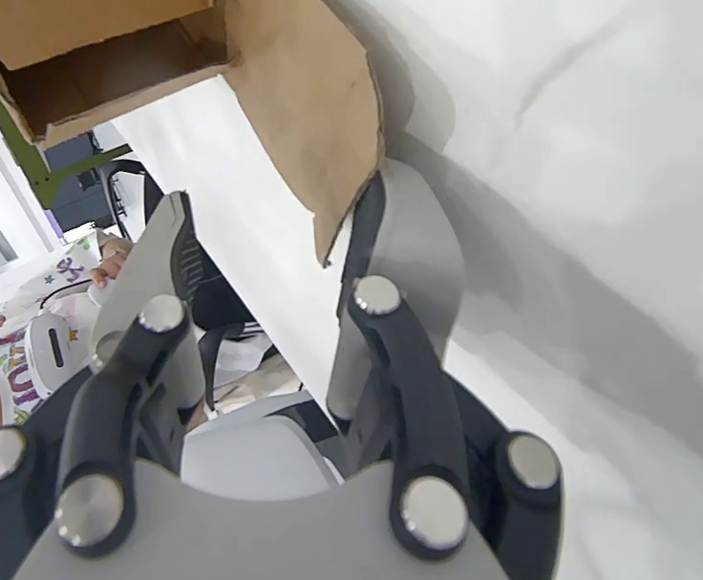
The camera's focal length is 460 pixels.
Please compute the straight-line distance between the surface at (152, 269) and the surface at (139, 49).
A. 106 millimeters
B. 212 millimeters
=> A
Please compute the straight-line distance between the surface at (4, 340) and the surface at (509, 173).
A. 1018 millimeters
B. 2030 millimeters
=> A
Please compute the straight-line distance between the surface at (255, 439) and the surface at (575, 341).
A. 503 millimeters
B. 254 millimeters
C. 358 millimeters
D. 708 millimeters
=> A
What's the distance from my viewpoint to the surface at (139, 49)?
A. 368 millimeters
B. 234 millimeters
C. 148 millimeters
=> C
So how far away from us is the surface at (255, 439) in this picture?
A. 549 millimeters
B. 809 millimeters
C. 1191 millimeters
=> A
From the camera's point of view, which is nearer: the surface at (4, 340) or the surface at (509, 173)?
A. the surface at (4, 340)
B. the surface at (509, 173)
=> B
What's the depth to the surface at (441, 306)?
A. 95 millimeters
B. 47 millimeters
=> A
